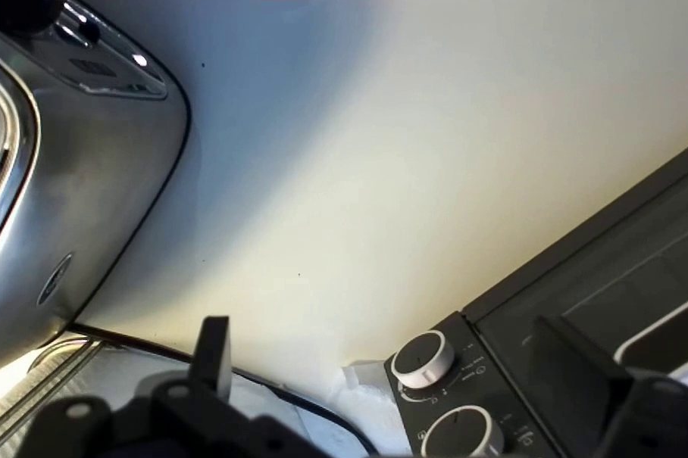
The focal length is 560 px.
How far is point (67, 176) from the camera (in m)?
0.27
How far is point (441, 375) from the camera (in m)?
0.35
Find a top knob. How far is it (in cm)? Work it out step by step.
Location: (423, 359)
Endpoints: (399, 380), (447, 341)
Size in the image = sqrt((447 - 399)**2 + (380 - 341)**2) = 62 px
Actual size ~ 3.9 cm
Distance from the camera = focal length * actual size / size in the image = 560 * 3.9 / 62 = 35.2 cm
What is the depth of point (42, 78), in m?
0.24
